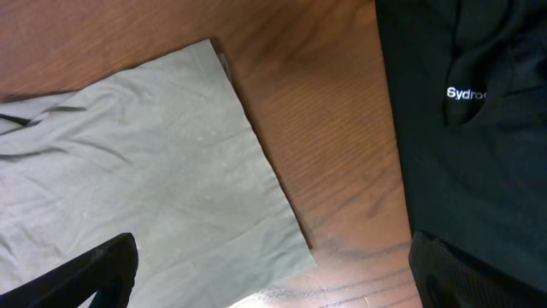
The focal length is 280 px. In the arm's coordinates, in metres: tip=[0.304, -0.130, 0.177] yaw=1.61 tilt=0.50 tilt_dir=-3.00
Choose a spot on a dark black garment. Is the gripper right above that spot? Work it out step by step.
Dark black garment: at (464, 47)
Spot straight below the gripper: (282, 200)
Error right in the image ≈ 0.172 m
Error up in the image ≈ 0.146 m
Image right, in the arm's axes = (cos(yaw), sin(yaw)) = (cos(1.61), sin(1.61)) = (-0.039, 0.999)
Image up, in the arm's axes = (-sin(yaw), cos(yaw)) = (-0.999, -0.039)
Move = error right · image right + error up · image up = 0.172 · (-0.039, 0.999) + 0.146 · (-0.999, -0.039) = (-0.153, 0.166) m
Target = tip + move = (0.304, -0.130) + (-0.153, 0.166) = (0.151, 0.036) m
Distance to move = √((-0.153)² + 0.166²) = 0.226 m
Lined up (within 0.02 m)? 0.226 ≥ 0.02, so no
